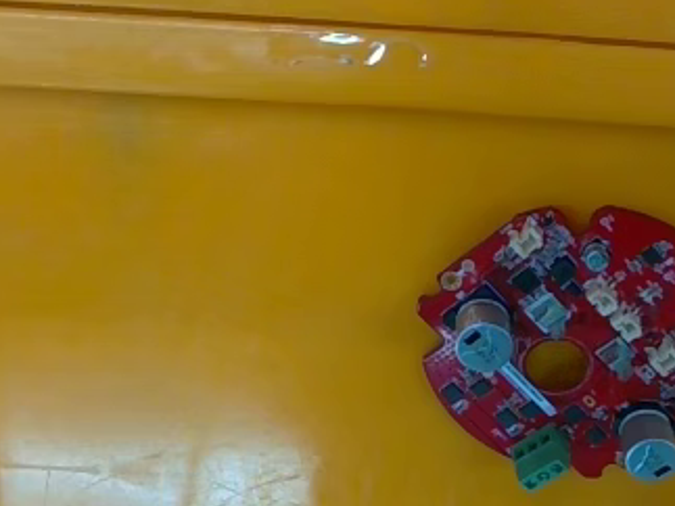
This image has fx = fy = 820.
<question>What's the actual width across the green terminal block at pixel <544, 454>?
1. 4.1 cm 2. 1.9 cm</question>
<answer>2.</answer>
